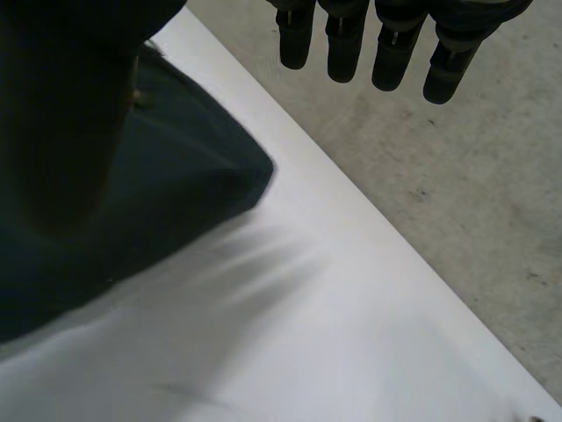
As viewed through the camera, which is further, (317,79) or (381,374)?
(317,79)

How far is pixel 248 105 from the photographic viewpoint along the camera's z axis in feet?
1.874

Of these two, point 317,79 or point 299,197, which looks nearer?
point 299,197

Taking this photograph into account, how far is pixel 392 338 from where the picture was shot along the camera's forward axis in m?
0.344

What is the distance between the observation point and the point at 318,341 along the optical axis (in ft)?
0.893

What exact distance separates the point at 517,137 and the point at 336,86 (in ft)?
1.005

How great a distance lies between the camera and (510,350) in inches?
21.69

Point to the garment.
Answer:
(176, 194)

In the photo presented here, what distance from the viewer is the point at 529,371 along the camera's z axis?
21.30 inches

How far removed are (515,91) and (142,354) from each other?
58.7 centimetres

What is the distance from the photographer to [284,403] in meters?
0.214

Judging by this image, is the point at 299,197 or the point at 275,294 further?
the point at 299,197

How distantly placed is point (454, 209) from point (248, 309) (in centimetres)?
45.2

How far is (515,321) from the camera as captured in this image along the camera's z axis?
1.781 feet

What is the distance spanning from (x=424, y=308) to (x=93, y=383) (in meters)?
0.402

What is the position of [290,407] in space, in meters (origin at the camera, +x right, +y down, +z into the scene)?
(0.008, 0.124, 0.215)

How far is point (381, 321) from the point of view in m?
0.355

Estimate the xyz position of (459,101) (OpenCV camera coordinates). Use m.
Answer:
(0.288, -0.169, 0.544)
